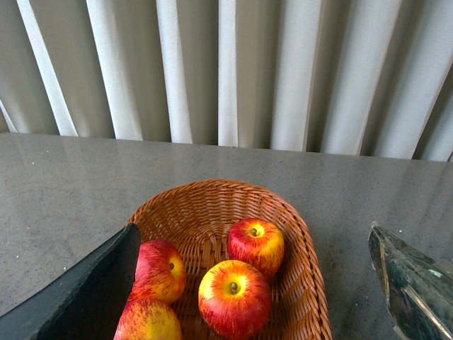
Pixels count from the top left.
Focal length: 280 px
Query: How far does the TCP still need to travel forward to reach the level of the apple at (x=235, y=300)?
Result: ~9.0 centimeters
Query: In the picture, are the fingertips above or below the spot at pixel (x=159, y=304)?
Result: above
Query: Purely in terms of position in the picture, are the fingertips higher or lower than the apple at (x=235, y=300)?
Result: higher
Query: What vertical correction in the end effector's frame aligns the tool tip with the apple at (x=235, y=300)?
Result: down: 16.2 centimeters
